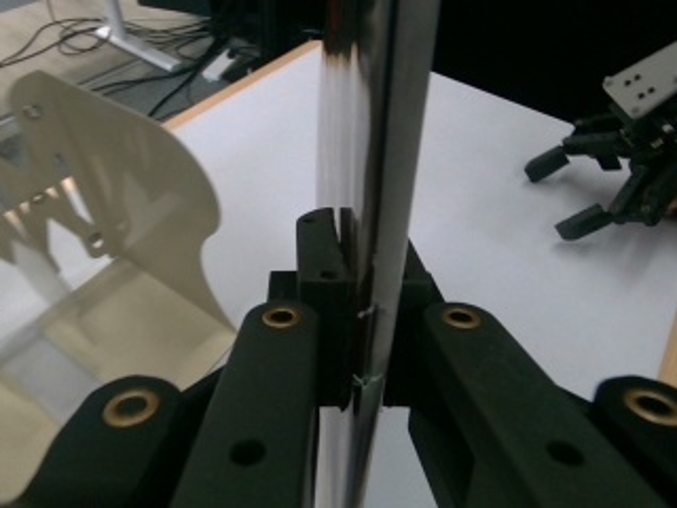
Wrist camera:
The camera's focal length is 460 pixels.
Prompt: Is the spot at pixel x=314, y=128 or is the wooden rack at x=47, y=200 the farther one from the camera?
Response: The spot at pixel x=314, y=128.

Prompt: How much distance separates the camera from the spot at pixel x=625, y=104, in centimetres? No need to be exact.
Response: 38 centimetres.

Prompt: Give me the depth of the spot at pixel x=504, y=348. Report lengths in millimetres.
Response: 70 millimetres.

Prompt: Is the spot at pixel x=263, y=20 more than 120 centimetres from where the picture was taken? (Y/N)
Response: Y.

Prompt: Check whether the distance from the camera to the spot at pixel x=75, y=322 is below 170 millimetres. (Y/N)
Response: N.

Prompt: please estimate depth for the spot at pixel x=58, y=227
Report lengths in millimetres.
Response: 396 millimetres.

